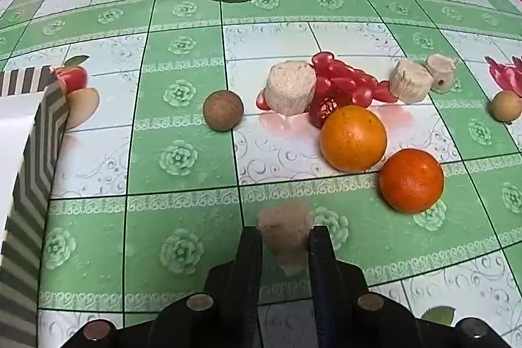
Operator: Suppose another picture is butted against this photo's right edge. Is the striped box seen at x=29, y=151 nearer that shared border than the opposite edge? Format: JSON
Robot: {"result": "no"}
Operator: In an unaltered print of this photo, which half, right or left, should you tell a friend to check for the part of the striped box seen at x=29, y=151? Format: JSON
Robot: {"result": "left"}
